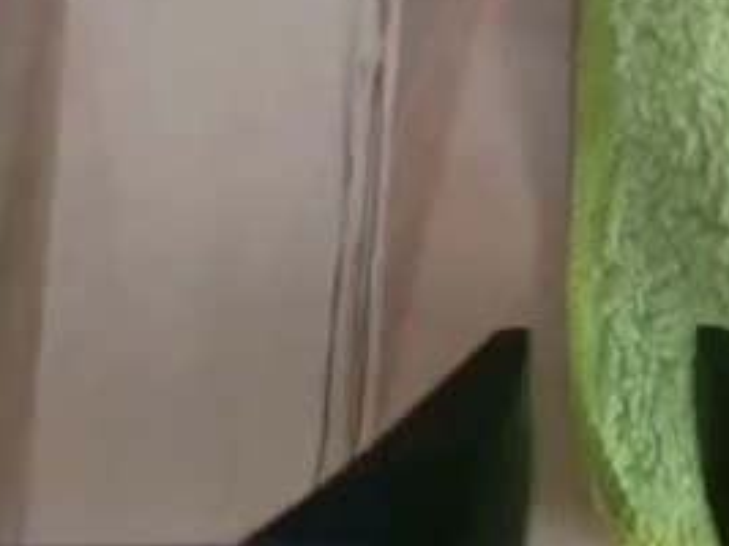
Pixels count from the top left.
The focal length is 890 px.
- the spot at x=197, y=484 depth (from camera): 123 mm
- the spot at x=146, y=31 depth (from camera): 123 mm
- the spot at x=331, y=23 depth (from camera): 120 mm
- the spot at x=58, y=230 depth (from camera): 124 mm
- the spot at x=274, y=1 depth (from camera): 121 mm
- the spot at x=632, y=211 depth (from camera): 117 mm
